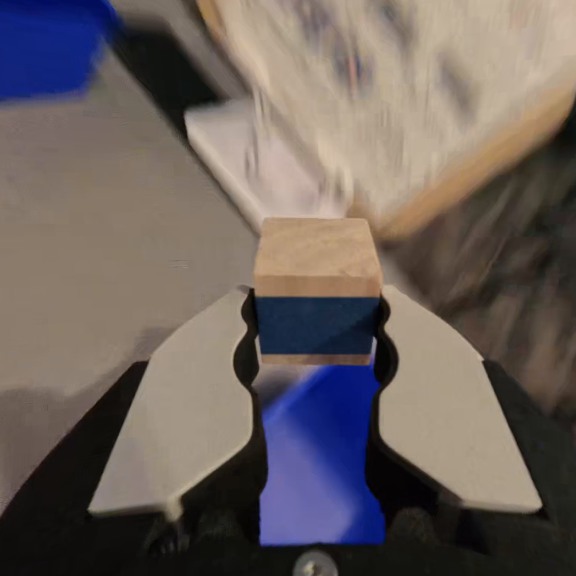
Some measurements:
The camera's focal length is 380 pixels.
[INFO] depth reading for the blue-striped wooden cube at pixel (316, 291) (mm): 113
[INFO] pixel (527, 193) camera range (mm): 3763
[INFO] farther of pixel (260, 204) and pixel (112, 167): pixel (260, 204)
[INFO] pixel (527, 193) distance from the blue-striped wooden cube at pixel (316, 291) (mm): 4506
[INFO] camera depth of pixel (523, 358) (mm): 2129
